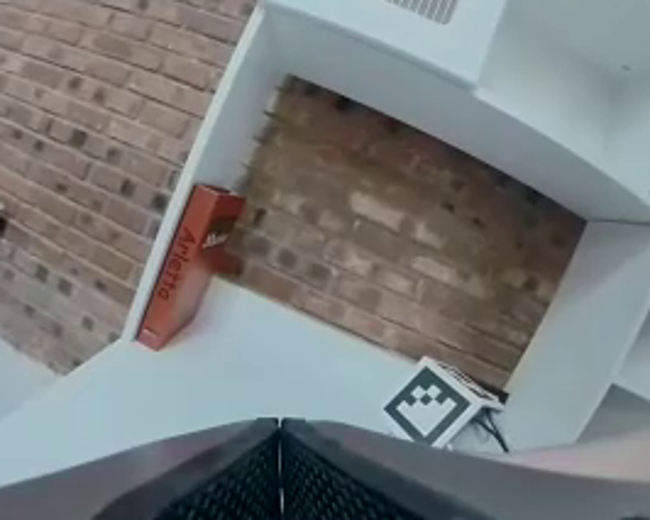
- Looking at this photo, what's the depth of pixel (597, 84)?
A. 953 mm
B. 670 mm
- B
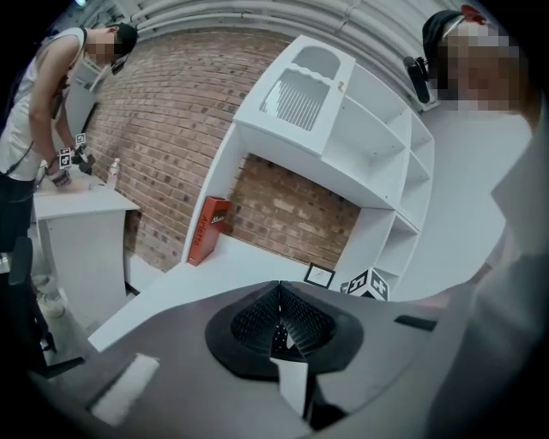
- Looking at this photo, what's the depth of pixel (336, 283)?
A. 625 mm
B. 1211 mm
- A
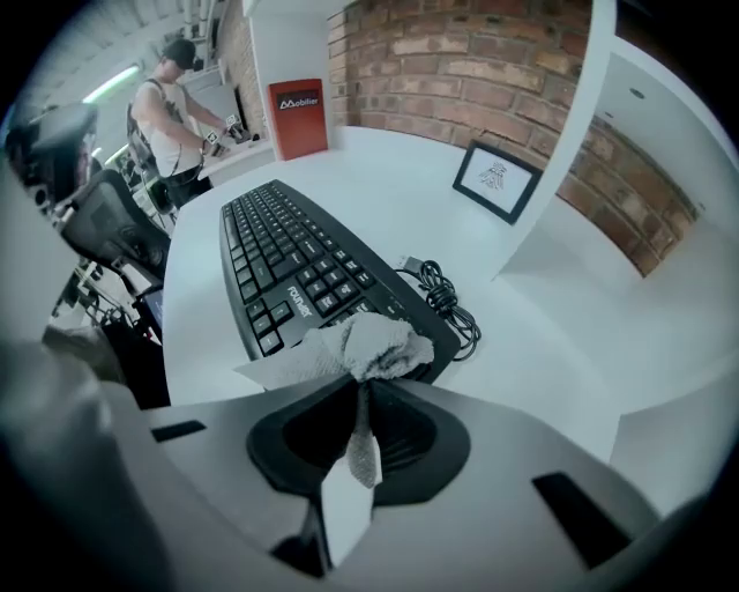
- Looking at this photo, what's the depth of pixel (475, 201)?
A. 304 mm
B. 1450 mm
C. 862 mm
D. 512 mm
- A
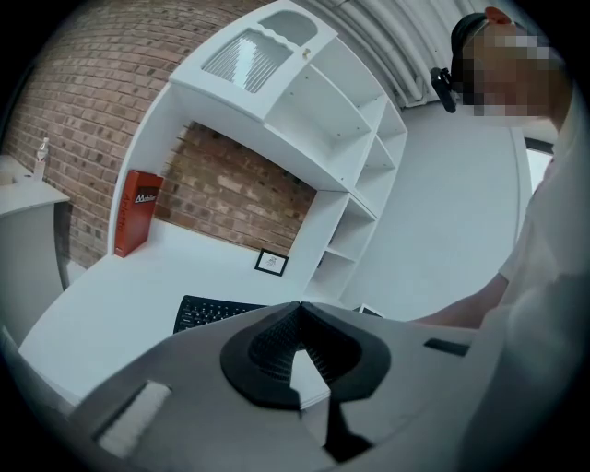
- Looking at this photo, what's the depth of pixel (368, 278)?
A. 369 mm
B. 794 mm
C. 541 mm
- B
